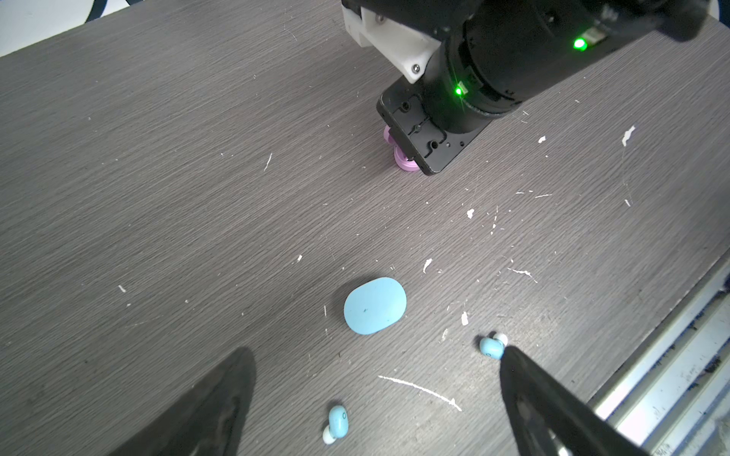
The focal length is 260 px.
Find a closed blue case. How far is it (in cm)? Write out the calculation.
Location: (374, 306)
Edges: (345, 320), (404, 291)
Span in pixels = sqrt((404 - 345)**2 + (320 - 291)**2) = 66 px
Physical span ~ 5.9 cm
Distance = focal length * physical span / span in pixels = 260 * 5.9 / 66 = 23.2 cm
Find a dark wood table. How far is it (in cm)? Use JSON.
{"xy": [157, 177], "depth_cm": 29.4}
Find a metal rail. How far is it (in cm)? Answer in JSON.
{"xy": [671, 375], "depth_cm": 24.1}
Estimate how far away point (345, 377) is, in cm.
23.4
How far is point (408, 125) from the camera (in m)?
0.179
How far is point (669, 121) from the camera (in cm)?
33.3
